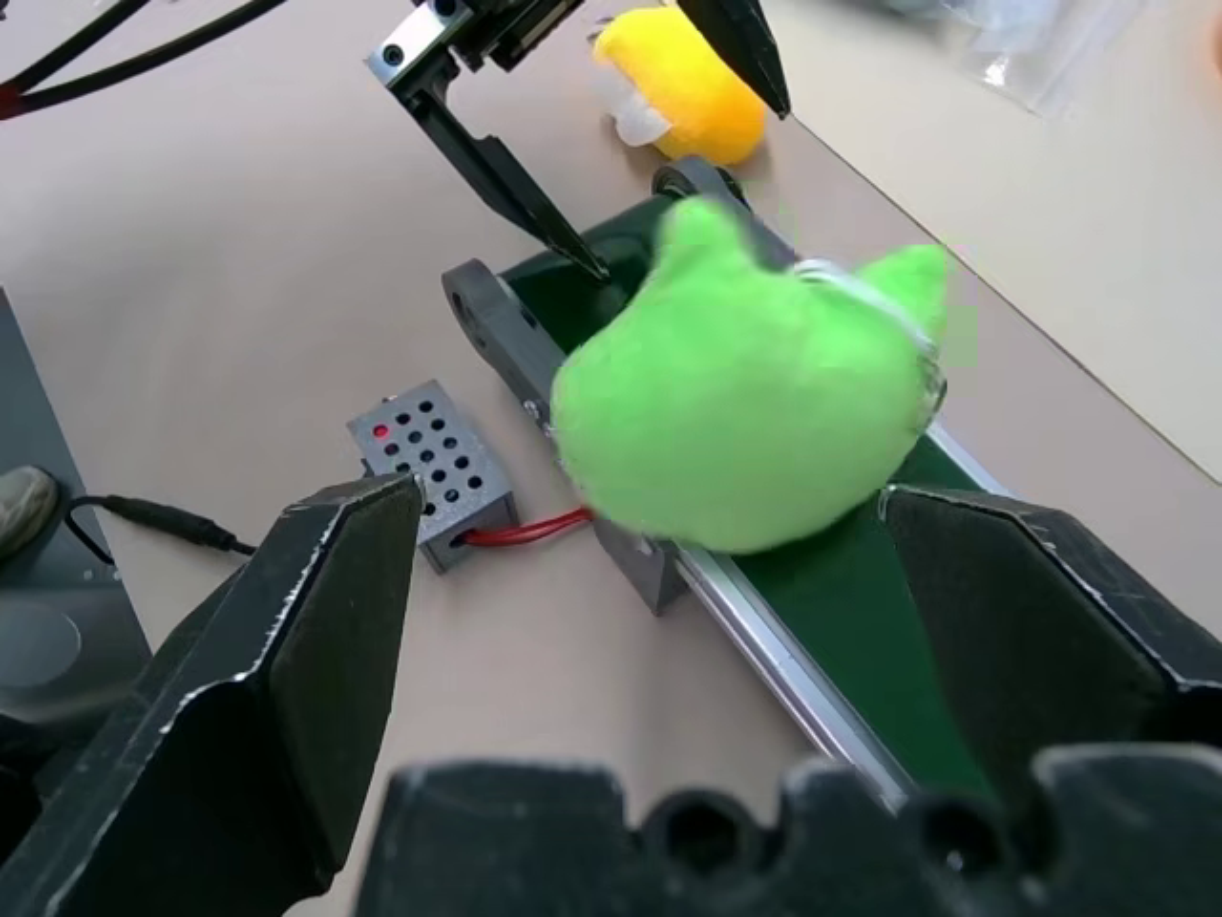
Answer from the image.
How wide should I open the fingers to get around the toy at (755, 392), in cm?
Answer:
It's about 9.3 cm across.
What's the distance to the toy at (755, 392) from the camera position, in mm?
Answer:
Approximately 171 mm.
